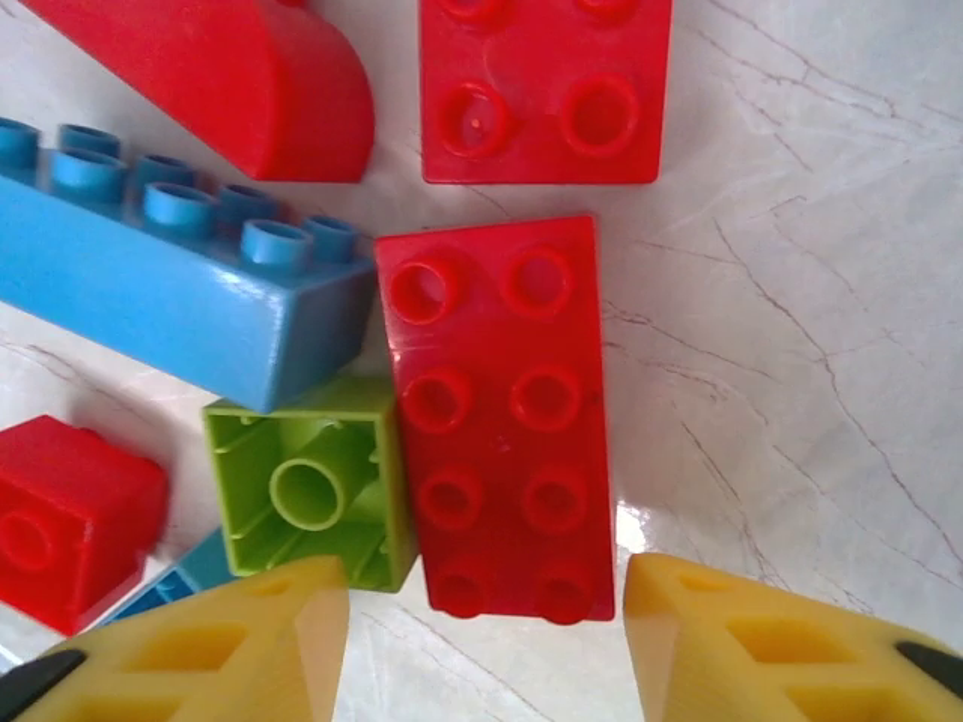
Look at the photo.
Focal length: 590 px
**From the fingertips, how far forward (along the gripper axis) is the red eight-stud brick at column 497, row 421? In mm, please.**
8 mm

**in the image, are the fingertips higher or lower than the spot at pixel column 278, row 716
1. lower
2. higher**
2.

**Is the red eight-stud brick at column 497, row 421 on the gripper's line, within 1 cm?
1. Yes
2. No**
2.

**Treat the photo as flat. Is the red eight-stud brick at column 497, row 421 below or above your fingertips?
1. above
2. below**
1.

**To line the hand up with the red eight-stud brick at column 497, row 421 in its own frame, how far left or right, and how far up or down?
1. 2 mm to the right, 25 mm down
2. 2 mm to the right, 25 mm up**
2.

